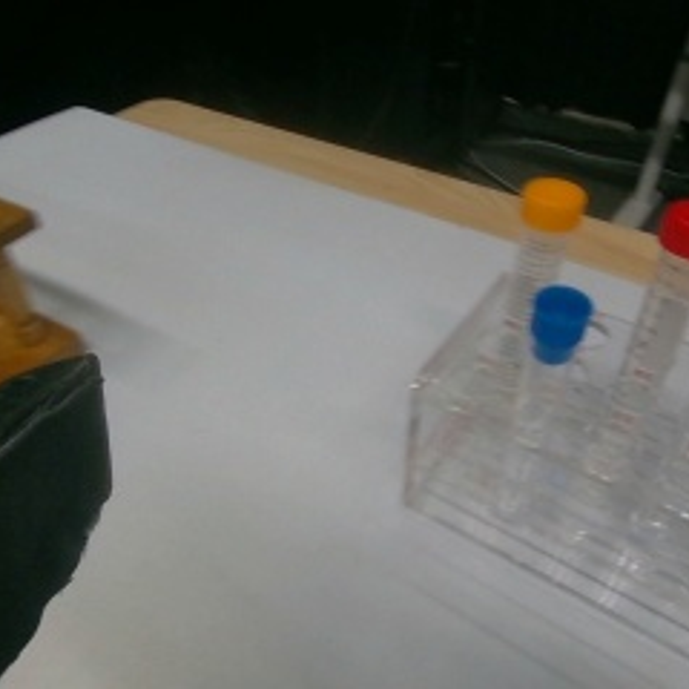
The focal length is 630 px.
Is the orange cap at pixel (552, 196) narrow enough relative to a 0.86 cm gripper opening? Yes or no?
No
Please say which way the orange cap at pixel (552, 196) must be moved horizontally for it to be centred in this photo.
Left
